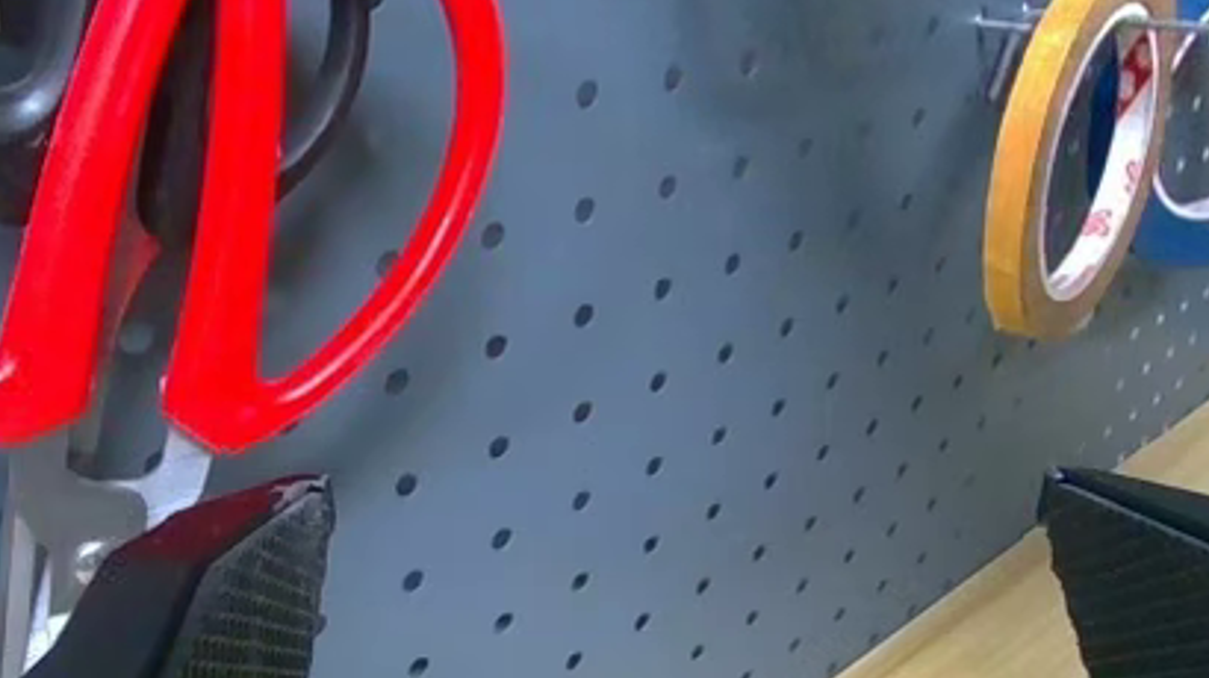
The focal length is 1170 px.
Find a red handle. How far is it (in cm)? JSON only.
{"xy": [222, 402], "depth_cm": 16.6}
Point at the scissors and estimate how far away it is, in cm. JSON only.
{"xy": [163, 92], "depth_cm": 14.1}
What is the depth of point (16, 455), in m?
0.162
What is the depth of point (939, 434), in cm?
38.7
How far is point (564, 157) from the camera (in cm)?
23.7
